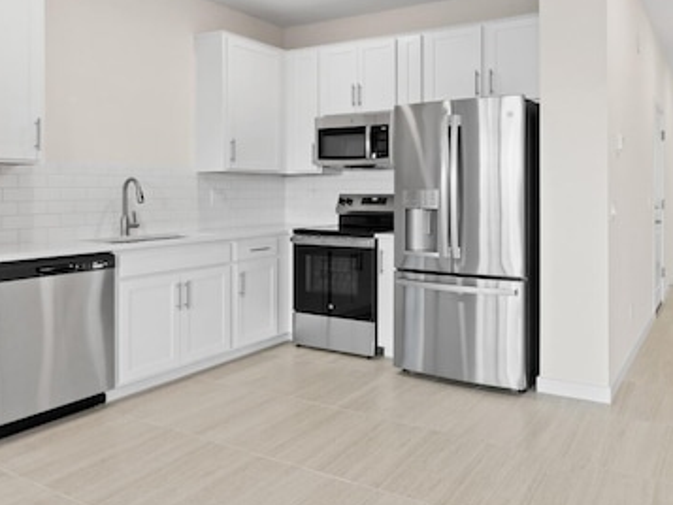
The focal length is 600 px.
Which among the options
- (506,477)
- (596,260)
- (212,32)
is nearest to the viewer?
(506,477)

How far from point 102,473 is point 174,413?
30.1 inches

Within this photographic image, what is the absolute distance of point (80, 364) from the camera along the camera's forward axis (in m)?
3.69

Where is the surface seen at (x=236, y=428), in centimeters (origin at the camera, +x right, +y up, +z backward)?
(-51, -95, -340)

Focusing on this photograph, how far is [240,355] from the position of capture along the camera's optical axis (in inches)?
190

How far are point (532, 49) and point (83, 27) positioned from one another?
118 inches

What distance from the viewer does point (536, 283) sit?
3.77 m

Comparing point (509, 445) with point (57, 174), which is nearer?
point (509, 445)

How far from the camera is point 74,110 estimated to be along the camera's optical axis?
4.27 m

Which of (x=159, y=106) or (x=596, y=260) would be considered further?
(x=159, y=106)

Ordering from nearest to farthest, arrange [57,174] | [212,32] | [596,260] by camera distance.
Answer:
[596,260], [57,174], [212,32]

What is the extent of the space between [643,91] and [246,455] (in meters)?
4.19

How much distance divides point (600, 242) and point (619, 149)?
2.39 ft

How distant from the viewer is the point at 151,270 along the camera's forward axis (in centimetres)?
409

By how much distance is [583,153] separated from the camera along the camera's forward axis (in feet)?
11.3

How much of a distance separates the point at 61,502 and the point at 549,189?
9.65 feet

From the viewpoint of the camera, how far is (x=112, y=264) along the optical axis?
12.6 feet

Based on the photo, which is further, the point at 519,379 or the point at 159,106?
the point at 159,106

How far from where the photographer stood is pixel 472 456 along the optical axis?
283cm

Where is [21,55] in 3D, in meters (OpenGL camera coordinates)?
(-1.69, 1.09, -3.68)

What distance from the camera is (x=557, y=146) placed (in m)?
3.54

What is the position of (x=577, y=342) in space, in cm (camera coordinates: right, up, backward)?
(149, -55, -351)

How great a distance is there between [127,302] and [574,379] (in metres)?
2.78
